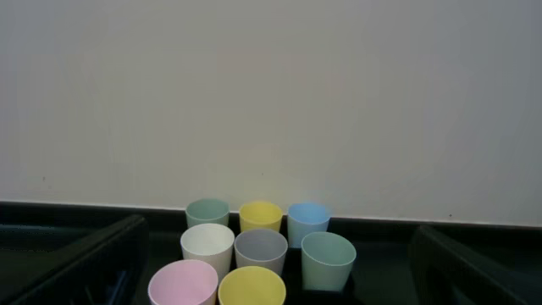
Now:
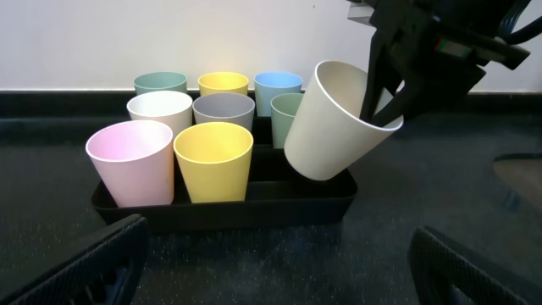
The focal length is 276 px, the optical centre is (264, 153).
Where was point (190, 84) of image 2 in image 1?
[231, 209]
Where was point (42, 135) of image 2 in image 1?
hidden
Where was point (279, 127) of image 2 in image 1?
[308, 270]
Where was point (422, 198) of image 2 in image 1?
out of view
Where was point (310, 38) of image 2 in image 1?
[337, 176]
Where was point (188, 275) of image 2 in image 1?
out of view
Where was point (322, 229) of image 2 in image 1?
out of view
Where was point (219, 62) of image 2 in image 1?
[257, 192]
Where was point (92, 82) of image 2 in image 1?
[150, 203]
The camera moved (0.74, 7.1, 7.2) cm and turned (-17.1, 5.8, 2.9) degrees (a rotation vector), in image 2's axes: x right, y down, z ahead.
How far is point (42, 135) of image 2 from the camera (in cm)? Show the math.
Match in image 1: hidden, so can't triangulate
Depth by eye ≈ 42.6 cm
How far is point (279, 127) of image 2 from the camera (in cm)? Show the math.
Match in image 1: (308, 270)
Lens distortion: small
Corrected for the turn = (308, 270) rotated by (17.1, -5.8, -2.9) degrees = (281, 179)
Parallax in y = 179 − 127 = 52 px
Pixels from centre = 179 − 153 = 26 px
Depth = (focal length × move down − pixels from centre × move ahead) ÷ parallax = (276 × 7.1 − 26 × 7.2) ÷ 52 = (1959.6 − 187.2) ÷ 52 = 1772.4 ÷ 52 = 34.1 cm
